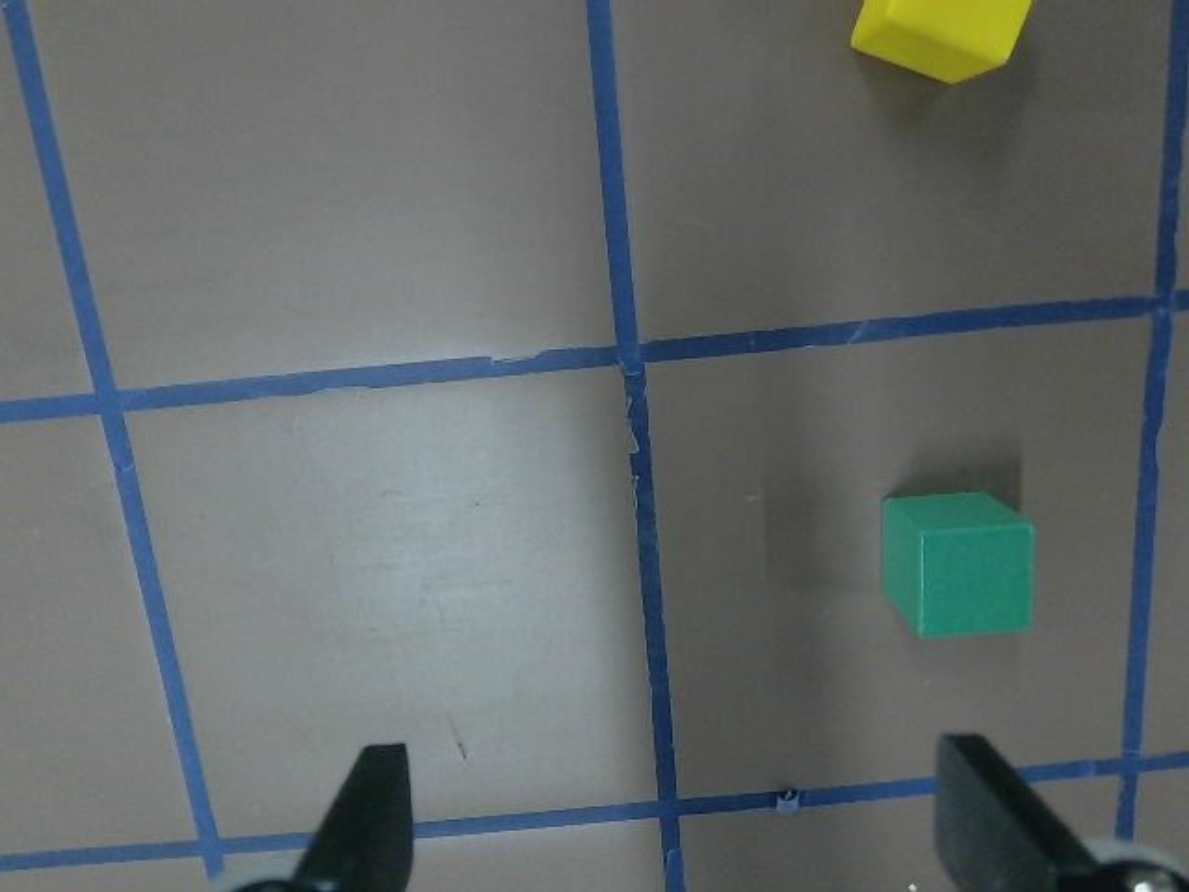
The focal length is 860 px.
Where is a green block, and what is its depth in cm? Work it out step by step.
Pixel: (959, 552)
Edges: (883, 564), (1033, 564)
Span in the image = 1033 - 883 = 150 px
True span ≈ 6.4 cm
Distance = focal length * true span / span in the image = 860 * 6.4 / 150 = 36.7 cm
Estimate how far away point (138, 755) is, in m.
0.437
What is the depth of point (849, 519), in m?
0.411
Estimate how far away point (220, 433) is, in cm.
39.8
